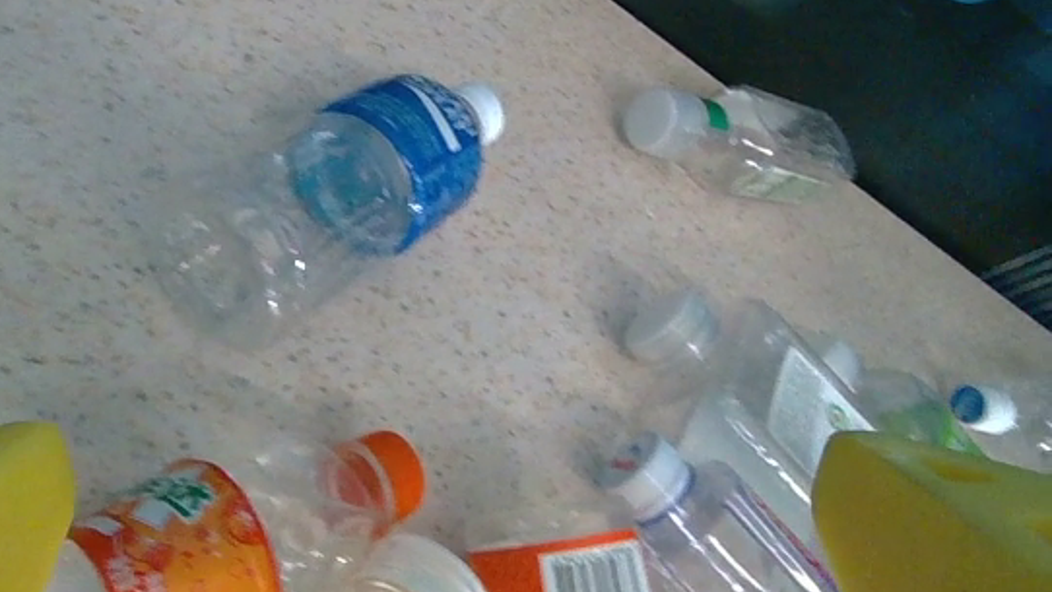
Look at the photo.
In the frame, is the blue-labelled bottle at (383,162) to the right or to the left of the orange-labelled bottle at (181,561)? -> Right
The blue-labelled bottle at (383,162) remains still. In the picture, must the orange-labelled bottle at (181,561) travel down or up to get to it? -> Up
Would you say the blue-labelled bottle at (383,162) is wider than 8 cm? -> No
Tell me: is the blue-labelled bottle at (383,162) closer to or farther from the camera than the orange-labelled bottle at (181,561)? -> Farther
